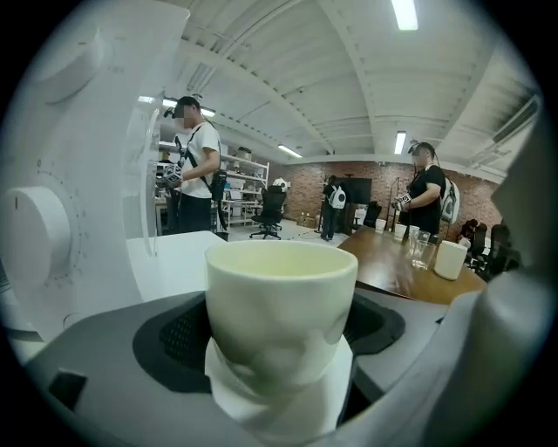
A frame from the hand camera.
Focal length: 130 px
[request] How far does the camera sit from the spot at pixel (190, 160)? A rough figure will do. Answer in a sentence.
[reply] The depth of the spot at pixel (190, 160) is 79 cm.
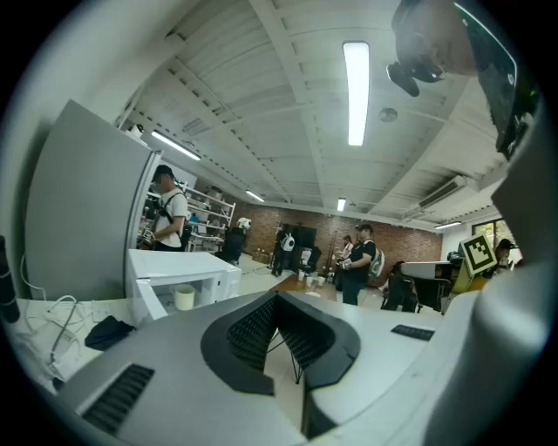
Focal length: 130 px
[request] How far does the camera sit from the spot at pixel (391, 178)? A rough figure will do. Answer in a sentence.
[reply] The depth of the spot at pixel (391, 178) is 226 cm.
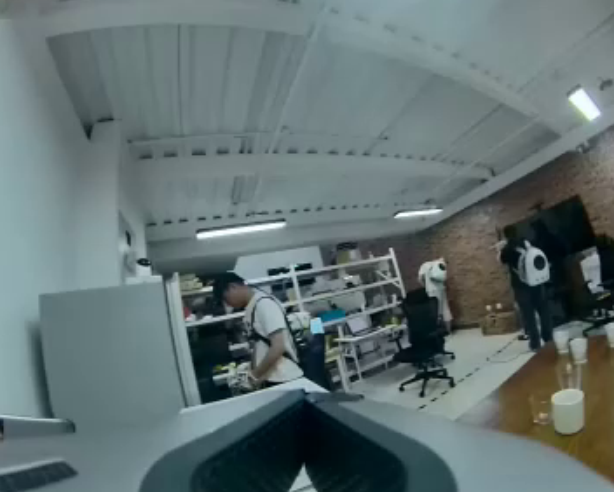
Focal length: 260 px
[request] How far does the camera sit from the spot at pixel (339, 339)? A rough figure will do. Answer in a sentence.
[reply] The depth of the spot at pixel (339, 339) is 350 cm.
